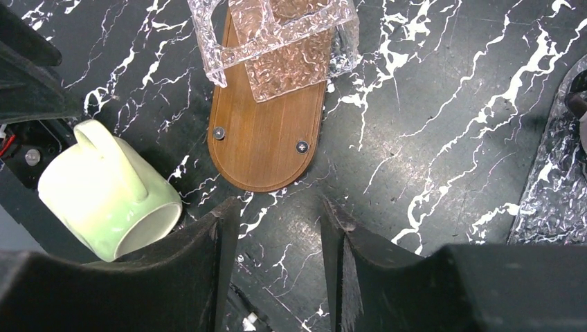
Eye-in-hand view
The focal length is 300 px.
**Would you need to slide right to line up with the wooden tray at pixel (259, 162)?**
Nope.

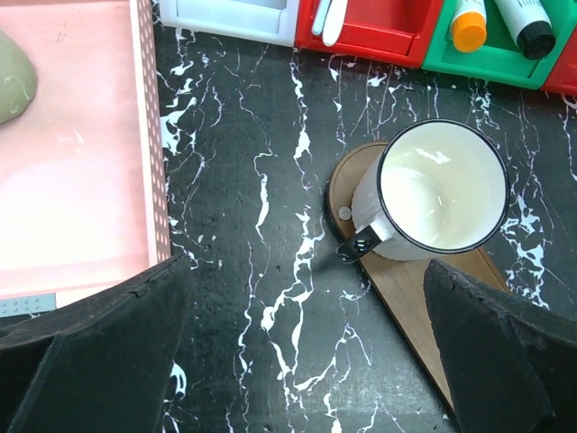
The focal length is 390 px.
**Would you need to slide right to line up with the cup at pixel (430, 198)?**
Yep.

